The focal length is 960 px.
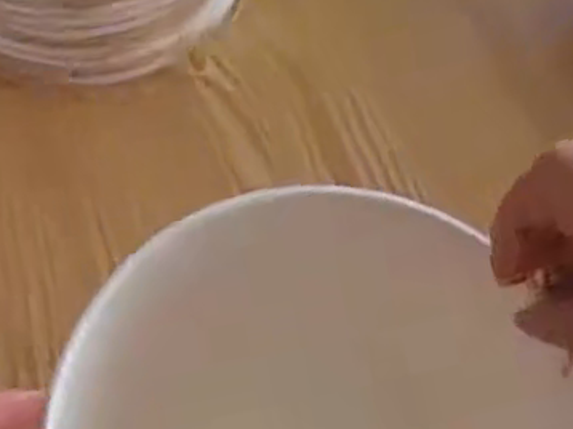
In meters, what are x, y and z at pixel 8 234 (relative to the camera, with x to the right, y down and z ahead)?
(-0.127, 0.009, 0.434)

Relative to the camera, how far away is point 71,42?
43.2cm

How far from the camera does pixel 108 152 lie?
45.5cm

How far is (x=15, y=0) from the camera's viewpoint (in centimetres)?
40.1

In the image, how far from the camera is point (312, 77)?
47.8cm

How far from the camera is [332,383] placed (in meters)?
0.34

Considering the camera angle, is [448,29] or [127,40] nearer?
[127,40]

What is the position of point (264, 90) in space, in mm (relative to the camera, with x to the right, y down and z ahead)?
(-11, -61, 473)

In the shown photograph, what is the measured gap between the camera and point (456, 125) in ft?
1.55

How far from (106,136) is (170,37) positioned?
57 millimetres

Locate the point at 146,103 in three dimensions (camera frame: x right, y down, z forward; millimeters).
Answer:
(-69, -55, 467)

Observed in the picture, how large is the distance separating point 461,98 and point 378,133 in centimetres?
4.7

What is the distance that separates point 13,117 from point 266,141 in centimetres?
12.3

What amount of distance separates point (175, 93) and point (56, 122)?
5.9 centimetres

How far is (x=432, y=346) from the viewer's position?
33.1 centimetres

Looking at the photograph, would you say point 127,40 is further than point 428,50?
No

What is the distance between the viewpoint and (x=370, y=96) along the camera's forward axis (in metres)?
0.48

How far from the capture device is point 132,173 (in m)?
0.45

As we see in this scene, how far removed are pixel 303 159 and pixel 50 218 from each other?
122mm

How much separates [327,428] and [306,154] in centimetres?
16.0
